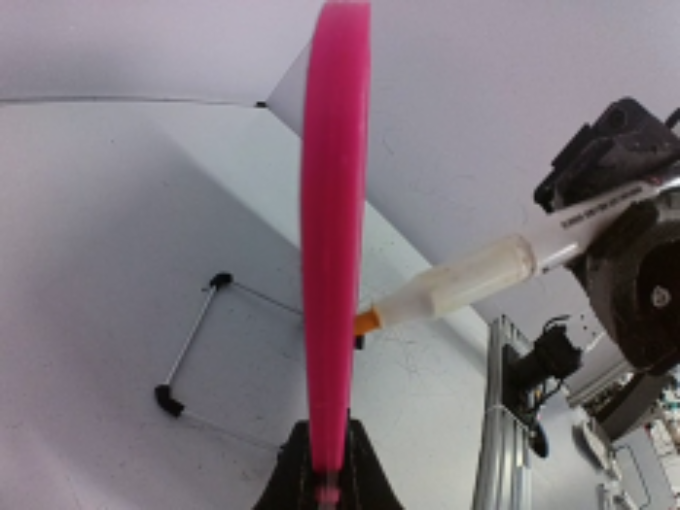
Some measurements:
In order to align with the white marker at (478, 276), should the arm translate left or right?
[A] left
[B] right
[B] right
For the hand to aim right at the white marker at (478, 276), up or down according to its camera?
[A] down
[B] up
[B] up
